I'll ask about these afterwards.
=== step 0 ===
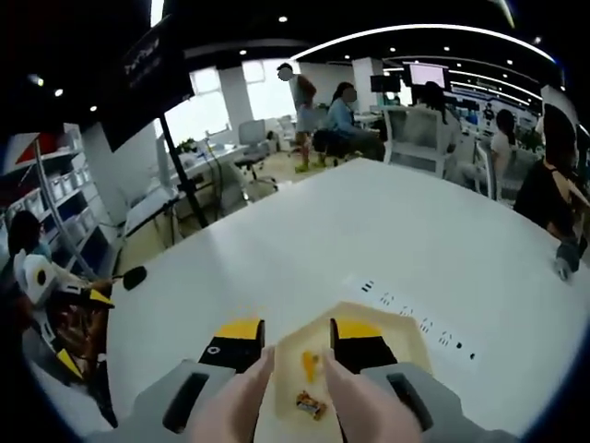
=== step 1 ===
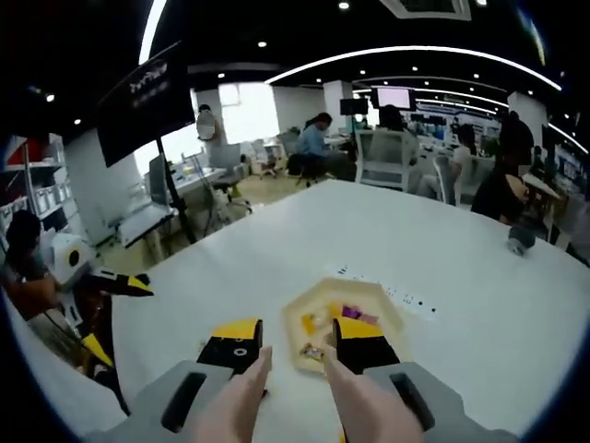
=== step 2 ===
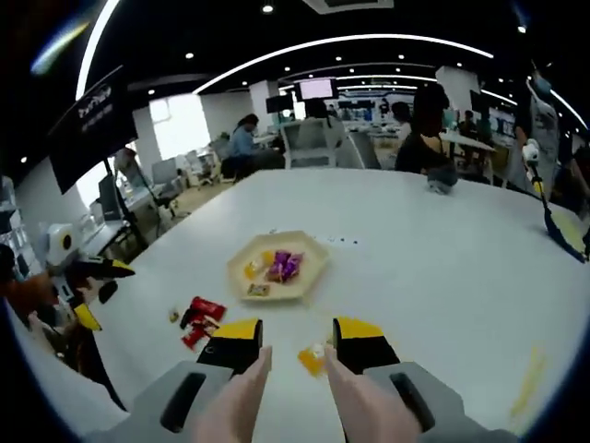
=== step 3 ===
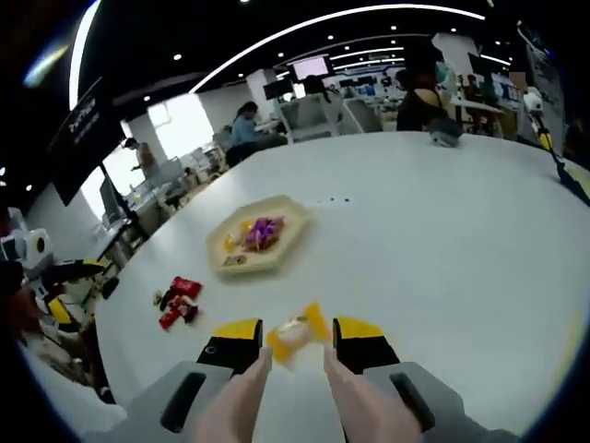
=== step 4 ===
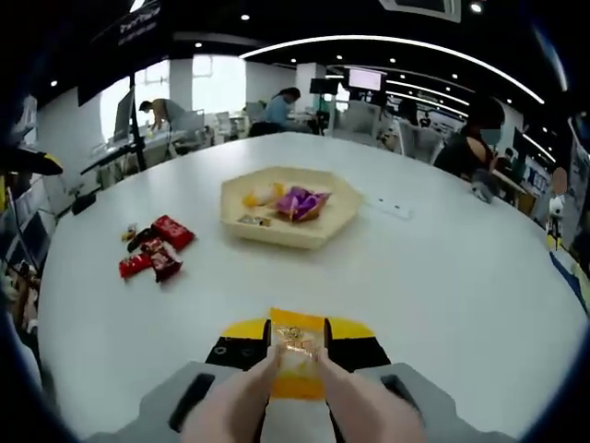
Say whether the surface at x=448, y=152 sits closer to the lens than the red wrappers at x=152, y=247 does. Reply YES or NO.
NO

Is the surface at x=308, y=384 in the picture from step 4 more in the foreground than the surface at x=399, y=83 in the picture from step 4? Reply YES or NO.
YES

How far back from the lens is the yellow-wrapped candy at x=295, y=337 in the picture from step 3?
Close to 178mm.

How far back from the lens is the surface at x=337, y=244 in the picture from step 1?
I'd say 539mm.

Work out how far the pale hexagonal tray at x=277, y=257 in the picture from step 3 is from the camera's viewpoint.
Looks like 279mm.

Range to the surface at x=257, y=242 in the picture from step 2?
Depth: 475mm.

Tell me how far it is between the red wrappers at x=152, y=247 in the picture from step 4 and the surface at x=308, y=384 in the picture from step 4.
Best guess: 214mm.

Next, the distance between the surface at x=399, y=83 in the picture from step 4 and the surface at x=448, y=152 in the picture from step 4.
roughly 6153mm

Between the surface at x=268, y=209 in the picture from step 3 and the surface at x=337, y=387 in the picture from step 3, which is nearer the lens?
Going with the surface at x=337, y=387 in the picture from step 3.

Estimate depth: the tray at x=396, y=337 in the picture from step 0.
218mm or so.

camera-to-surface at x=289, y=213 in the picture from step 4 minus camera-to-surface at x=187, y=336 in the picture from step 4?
My estimate is 132mm.

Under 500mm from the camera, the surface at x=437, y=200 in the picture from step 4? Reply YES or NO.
YES

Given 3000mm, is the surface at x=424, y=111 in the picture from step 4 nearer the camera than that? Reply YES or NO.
NO

